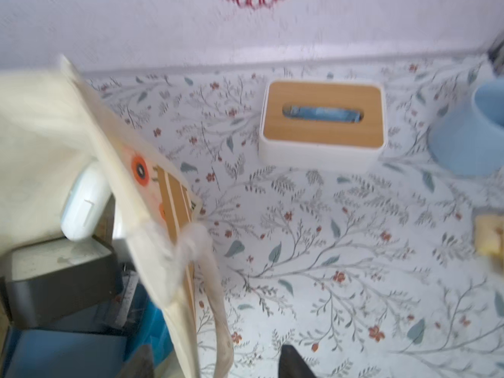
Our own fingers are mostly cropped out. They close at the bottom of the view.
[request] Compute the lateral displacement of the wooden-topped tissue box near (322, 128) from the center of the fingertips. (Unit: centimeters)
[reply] 15.6 cm to the right, approximately.
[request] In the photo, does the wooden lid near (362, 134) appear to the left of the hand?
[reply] no
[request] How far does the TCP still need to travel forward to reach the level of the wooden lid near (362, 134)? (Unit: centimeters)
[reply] 31.8 cm in the pointing direction.
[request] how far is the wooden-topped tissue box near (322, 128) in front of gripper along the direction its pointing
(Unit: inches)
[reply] Something like 13.2 in.
